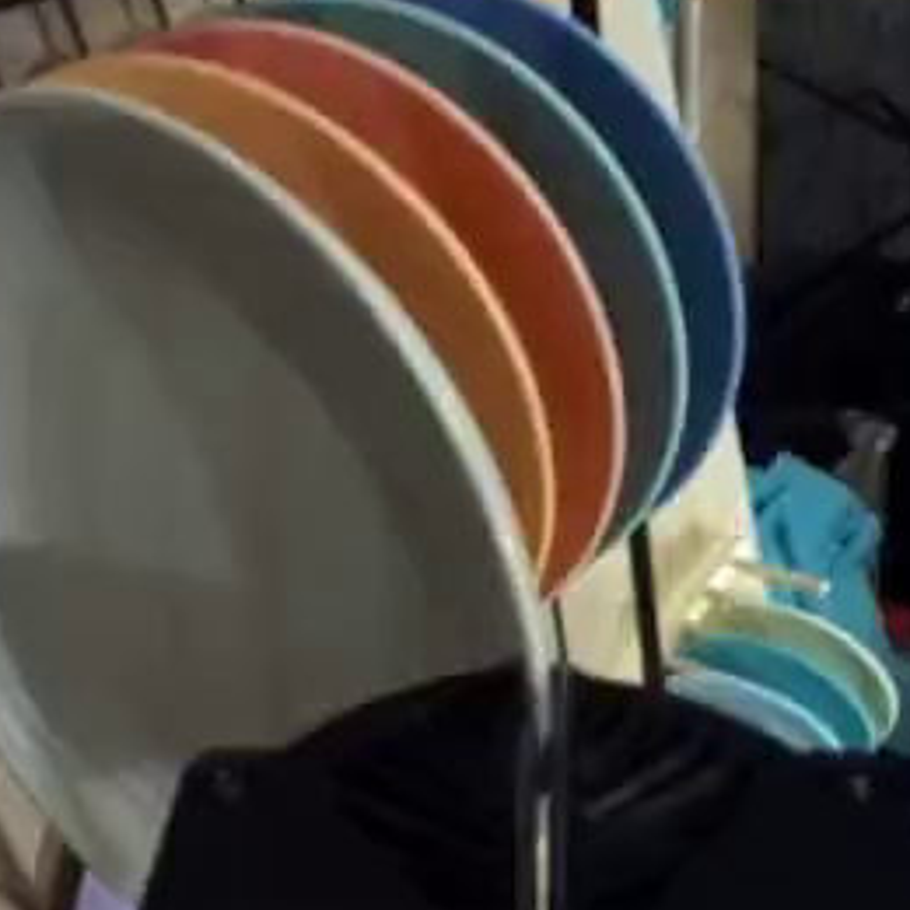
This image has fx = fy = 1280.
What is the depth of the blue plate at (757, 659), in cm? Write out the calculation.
Actual size: about 9.6 cm
Edges: (701, 633), (871, 730)
Size in the image = sqrt((871 - 701)^2 + (730 - 633)^2) = 196 px
Depth = focal length * actual size / size in the image = 1280 * 9.6 / 196 = 62.7 cm
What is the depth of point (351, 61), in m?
0.277
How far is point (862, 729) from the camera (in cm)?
63.4
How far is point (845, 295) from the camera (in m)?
2.624
